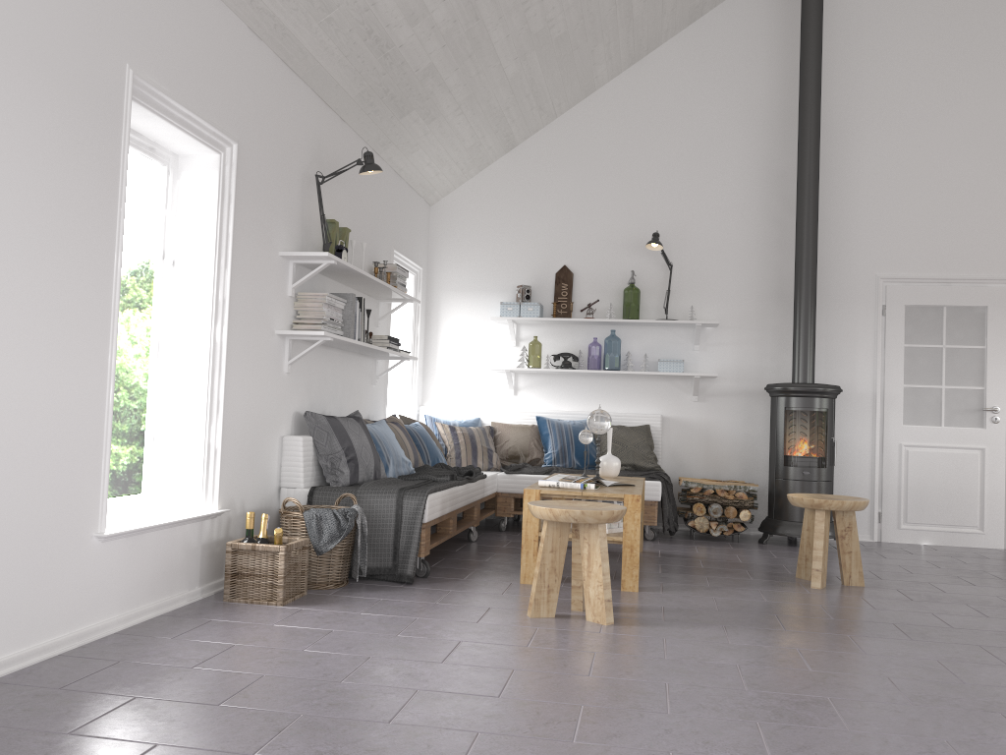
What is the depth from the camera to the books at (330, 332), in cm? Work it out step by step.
Edges: (304, 331), (342, 331)
True size parallel to the image plane ≈ 21.3 cm
Apparent size = 342 − 304 = 38 px
Focal length ≈ 870 px
Distance from the camera = focal length × true size / apparent size = 870 × 21.3 / 38 = 487.7 cm
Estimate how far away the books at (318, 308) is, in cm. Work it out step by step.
Edges: (294, 304), (342, 312)
True size parallel to the image plane ≈ 26.8 cm
Apparent size = √((342 − 294)² + (312 − 304)²) = 49 px
Distance from the camera = focal length × true size / apparent size = 870 × 26.8 / 49 = 475.8 cm
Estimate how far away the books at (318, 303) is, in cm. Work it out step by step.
Edges: (295, 300), (344, 302)
True size parallel to the image plane ≈ 27.6 cm
Apparent size = √((344 − 295)² + (302 − 300)²) = 49 px
Distance from the camera = focal length × true size / apparent size = 870 × 27.6 / 49 = 490.0 cm
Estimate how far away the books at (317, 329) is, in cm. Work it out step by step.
Edges: (292, 326), (342, 331)
True size parallel to the image plane ≈ 28.3 cm
Apparent size = √((342 − 292)² + (331 − 326)²) = 50 px
Distance from the camera = focal length × true size / apparent size = 870 × 28.3 / 50 = 492.4 cm
